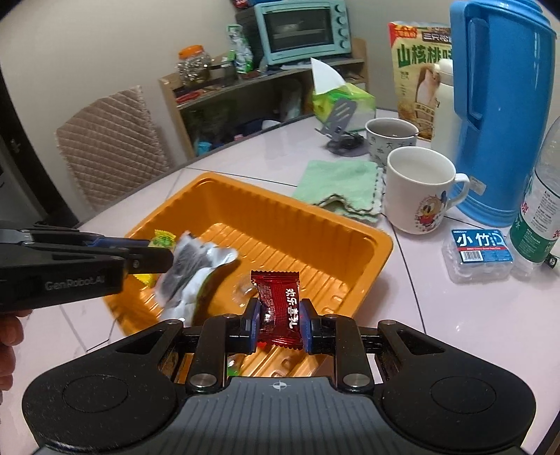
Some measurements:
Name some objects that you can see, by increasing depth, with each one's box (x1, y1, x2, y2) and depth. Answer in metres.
1. orange plastic tray: [105, 173, 392, 377]; 0.262 m
2. white mug: [384, 146, 470, 234]; 0.291 m
3. yellow snack bag: [388, 21, 452, 140]; 0.323 m
4. green cloth: [293, 160, 383, 222]; 0.338 m
5. white mug: [365, 118, 419, 167]; 0.390 m
6. brown quilted chair: [55, 86, 170, 212]; 0.874 m

